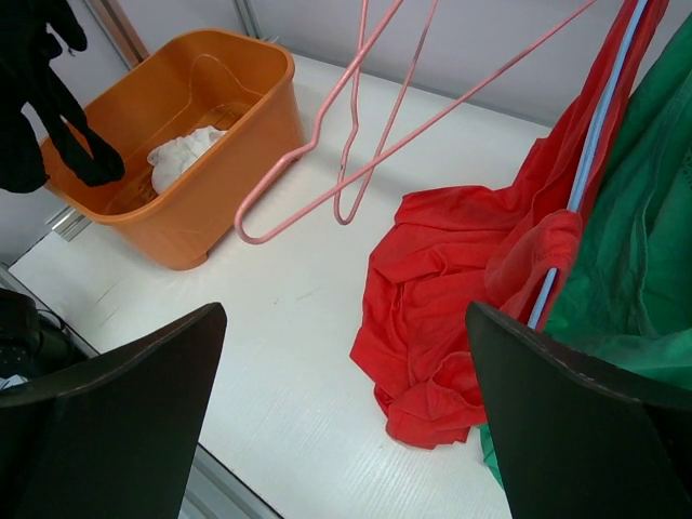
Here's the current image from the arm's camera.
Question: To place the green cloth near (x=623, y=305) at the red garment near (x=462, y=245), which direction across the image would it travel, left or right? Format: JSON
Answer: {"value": "left"}

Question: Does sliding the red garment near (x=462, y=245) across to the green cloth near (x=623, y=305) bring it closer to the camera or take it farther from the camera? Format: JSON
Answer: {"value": "closer"}

